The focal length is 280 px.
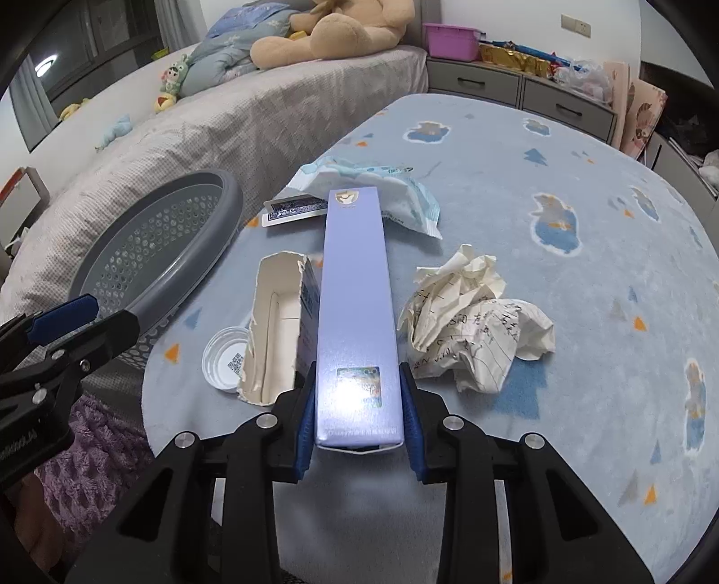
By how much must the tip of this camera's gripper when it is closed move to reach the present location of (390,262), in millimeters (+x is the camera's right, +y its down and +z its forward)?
(20, -62, 56)

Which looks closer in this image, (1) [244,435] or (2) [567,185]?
(1) [244,435]

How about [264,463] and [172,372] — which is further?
[172,372]

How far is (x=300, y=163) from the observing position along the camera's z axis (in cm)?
61.7

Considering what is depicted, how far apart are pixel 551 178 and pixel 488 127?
0.15 m

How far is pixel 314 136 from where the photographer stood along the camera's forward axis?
614 mm

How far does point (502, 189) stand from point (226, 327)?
0.866 feet

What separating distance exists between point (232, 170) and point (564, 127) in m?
0.67

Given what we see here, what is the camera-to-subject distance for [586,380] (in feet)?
0.39

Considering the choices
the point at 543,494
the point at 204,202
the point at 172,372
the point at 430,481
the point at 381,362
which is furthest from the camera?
the point at 204,202

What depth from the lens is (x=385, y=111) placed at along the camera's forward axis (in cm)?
37.4

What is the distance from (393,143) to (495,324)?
270mm

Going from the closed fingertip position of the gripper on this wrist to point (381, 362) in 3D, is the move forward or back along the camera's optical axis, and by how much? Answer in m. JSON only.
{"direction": "back", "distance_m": 0.030}

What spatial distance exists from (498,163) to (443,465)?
1.002 feet

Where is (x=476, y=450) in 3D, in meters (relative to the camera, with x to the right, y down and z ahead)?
(0.032, 0.041, 0.063)

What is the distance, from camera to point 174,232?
342 millimetres

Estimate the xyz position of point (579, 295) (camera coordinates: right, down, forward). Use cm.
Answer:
(15.7, -0.4, 15.2)

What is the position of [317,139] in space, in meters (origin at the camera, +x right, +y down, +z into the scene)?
(-0.112, -0.422, 0.631)

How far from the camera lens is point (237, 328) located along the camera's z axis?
161mm

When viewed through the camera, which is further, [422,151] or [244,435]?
[422,151]

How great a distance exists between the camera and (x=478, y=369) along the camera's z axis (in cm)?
10.3

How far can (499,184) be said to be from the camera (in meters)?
0.23

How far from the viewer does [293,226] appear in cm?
21.9

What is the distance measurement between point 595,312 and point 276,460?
208 mm

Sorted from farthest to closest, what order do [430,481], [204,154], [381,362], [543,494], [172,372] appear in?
[204,154] > [172,372] > [381,362] > [430,481] > [543,494]

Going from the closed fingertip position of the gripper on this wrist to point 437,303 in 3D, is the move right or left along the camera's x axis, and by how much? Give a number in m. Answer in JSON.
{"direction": "right", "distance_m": 0.034}

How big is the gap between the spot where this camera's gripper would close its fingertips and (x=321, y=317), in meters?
0.04
